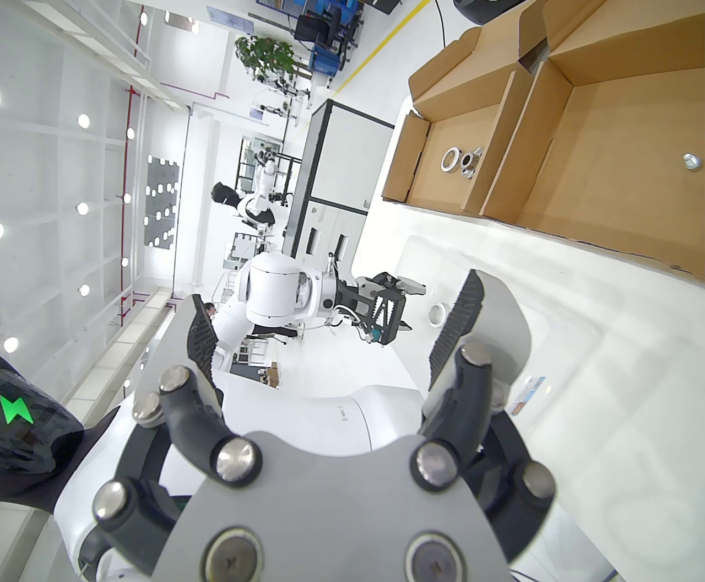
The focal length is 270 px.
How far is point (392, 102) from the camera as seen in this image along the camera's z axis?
247.4cm

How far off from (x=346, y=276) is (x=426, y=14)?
261.5 cm

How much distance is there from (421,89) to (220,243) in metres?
5.88

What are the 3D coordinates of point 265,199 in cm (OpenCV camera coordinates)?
(-56.4, -65.2, 206.5)

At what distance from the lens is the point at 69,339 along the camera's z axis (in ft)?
14.13

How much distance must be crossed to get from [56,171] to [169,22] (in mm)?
3526

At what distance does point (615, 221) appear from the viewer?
0.26 meters

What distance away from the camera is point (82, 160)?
396.4 centimetres

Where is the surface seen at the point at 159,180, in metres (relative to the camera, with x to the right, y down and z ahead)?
(-3.693, -2.143, 5.453)

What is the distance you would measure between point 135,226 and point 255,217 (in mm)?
4876

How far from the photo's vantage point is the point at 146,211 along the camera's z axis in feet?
18.28

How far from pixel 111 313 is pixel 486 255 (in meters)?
6.84

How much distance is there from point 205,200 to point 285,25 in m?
3.56

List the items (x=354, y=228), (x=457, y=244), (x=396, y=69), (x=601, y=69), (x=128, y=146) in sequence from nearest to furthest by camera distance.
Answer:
1. (x=601, y=69)
2. (x=457, y=244)
3. (x=354, y=228)
4. (x=396, y=69)
5. (x=128, y=146)

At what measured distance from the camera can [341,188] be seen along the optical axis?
1.08 metres

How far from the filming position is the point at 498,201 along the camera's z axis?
0.36 meters

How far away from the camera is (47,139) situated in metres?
3.26

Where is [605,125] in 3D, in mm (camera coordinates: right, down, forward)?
(326, -190, 282)

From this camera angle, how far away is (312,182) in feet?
3.40

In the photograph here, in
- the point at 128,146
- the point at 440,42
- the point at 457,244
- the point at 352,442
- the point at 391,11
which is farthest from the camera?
the point at 128,146

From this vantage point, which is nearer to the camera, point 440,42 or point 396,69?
point 440,42

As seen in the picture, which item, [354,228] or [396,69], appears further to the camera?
[396,69]

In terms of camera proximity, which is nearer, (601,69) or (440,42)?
(601,69)
